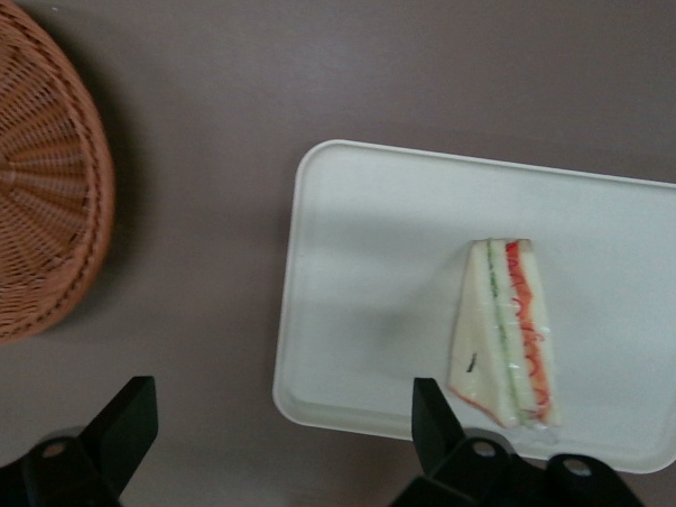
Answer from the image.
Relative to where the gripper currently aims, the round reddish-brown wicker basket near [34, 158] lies 22.9 cm to the left and 8.9 cm up.
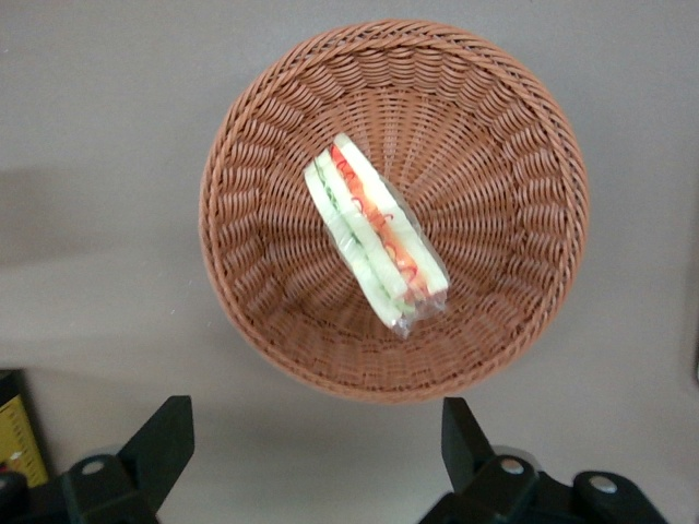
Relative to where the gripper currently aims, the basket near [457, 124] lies 9.6 cm to the right and 13.5 cm up.
